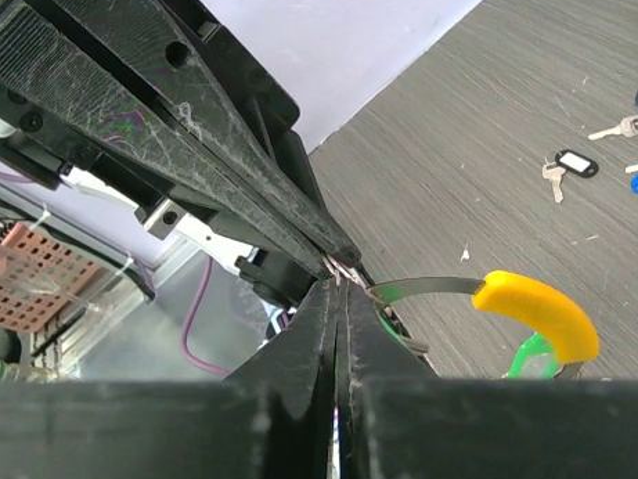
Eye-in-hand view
The surface at 562,288 lies at roughly 19.6 inches from the camera.
When the surface at 280,122 and the surface at 465,93 are compared by camera distance, the farther is the surface at 465,93.
Seen from the camera, of the surface at 599,146 and the surface at 385,58 the further one is the surface at 385,58.
The surface at 258,187 lies at roughly 6.4 inches from the camera.
